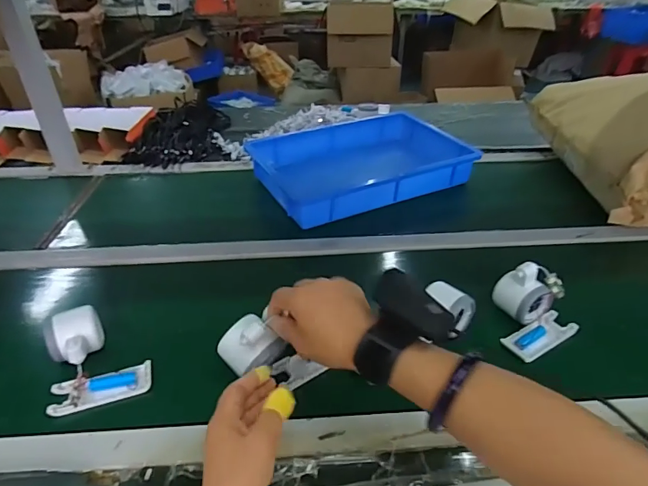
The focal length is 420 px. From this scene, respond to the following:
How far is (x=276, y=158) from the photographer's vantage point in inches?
36.30

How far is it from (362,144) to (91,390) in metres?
0.746

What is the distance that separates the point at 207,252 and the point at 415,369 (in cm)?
47.2

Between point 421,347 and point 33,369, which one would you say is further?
point 33,369

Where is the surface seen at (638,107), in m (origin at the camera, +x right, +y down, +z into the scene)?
(0.572, -0.247, 0.773)

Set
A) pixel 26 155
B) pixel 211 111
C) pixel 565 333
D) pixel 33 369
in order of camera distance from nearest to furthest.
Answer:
pixel 565 333 → pixel 33 369 → pixel 26 155 → pixel 211 111

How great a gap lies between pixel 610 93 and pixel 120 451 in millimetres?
1058

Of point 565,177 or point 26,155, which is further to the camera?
point 26,155

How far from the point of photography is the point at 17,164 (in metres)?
1.015

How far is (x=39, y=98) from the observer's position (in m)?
0.882

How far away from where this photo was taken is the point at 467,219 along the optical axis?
844 millimetres

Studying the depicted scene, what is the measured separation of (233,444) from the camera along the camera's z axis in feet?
1.058

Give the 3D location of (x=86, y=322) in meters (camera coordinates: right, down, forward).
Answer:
(-0.288, 0.096, 0.516)

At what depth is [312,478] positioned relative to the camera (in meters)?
0.406

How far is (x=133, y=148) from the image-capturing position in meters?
1.023

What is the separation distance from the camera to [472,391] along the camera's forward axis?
0.310 m

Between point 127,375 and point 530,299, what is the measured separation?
50.7 centimetres

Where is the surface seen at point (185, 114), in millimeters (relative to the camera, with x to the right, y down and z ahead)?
(-385, -359, 1185)

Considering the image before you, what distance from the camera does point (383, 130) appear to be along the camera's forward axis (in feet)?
3.409

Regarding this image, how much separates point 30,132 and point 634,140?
1277 millimetres

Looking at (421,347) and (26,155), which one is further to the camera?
(26,155)

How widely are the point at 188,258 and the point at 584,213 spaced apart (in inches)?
28.03

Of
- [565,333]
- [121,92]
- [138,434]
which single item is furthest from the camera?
[121,92]
